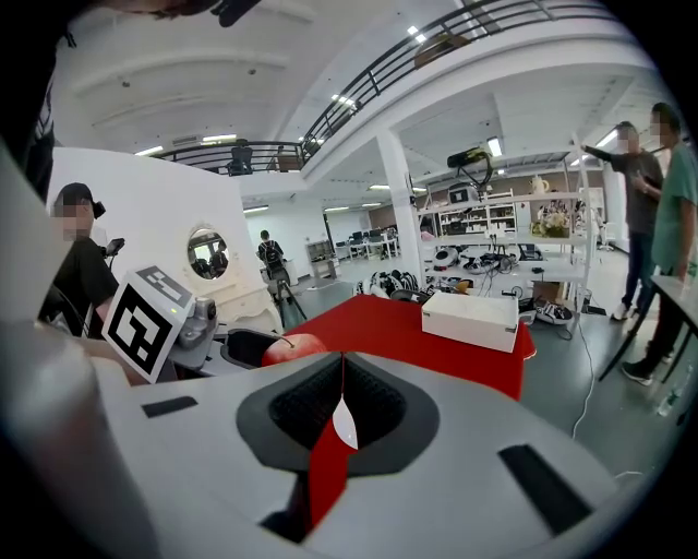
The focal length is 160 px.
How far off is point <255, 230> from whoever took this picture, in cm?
Roughly 417.5 centimeters.
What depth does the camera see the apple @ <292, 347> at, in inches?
Roughly 6.9 inches from the viewpoint.
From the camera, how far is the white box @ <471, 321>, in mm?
About 330 millimeters.
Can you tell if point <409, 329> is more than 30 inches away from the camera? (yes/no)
no
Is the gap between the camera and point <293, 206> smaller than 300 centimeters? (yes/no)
no
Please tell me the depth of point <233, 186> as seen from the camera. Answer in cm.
It's about 167.7 centimeters away.
